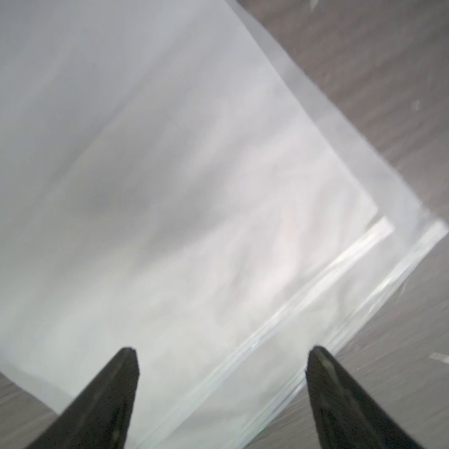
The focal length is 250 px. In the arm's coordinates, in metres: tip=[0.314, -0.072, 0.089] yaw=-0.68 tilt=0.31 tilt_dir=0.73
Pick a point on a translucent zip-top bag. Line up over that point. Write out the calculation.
Translucent zip-top bag: at (111, 182)
Going straight down, the gripper lands at: (212, 284)
Gap right in the image: about -0.057 m
Gap up in the image: about 0.062 m
Image right, in the arm's axes = (cos(yaw), sin(yaw)) = (cos(-0.68), sin(-0.68)) = (0.778, -0.629)
Image up, in the arm's axes = (-sin(yaw), cos(yaw)) = (0.629, 0.778)
Move = gap right * image right + gap up * image up = -0.057 * (0.778, -0.629) + 0.062 * (0.629, 0.778) = (-0.005, 0.084) m
New position = tip + move = (0.314, -0.072) + (-0.005, 0.084) = (0.309, 0.012) m
Length of the move = sqrt((-0.005)^2 + 0.084^2) = 0.084 m
Already lined up (within 0.02 m)? 0.084 >= 0.02, so no
